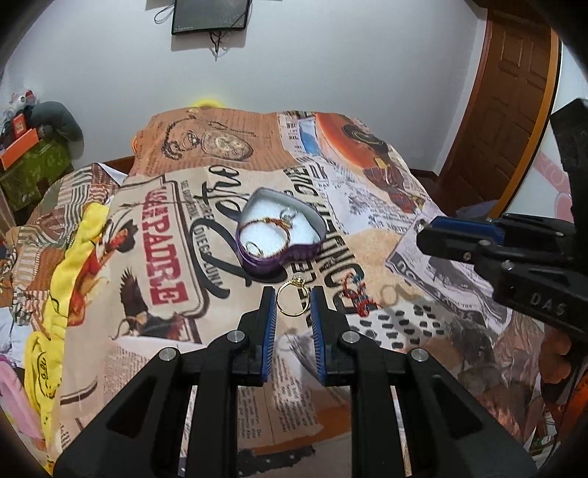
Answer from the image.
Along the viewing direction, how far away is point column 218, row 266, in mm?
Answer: approx. 241mm
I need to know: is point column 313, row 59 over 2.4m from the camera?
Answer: no
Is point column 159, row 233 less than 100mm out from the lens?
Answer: no
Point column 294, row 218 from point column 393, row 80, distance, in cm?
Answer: approx. 161cm
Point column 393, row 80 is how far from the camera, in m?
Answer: approx. 1.22m
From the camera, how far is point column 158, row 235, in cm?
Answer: approx. 24cm
